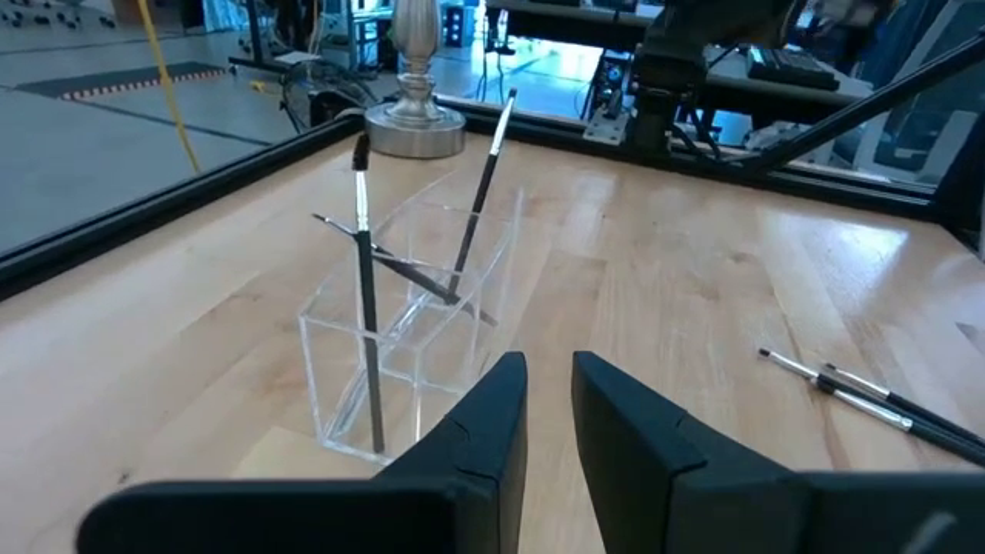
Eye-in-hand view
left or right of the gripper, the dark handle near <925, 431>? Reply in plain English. Relative to my fingers, the dark handle near <925, 431> is on my right.
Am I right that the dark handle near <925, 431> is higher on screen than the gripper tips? No.
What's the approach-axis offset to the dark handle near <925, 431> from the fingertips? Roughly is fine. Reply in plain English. Measured along the approach axis, the fingertips are short of the dark handle near <925, 431> by 0.14m.
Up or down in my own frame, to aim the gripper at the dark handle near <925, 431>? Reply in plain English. In the gripper's frame, the vertical direction toward the dark handle near <925, 431> is down.
